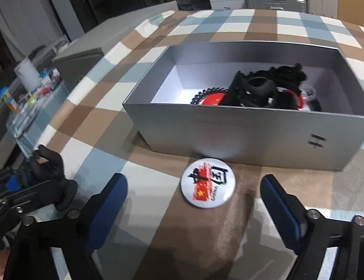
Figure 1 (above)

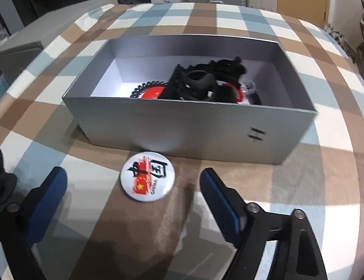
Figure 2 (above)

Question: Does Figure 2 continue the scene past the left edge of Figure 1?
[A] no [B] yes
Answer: [A]

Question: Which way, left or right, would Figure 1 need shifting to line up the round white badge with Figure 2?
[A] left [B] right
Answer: [A]

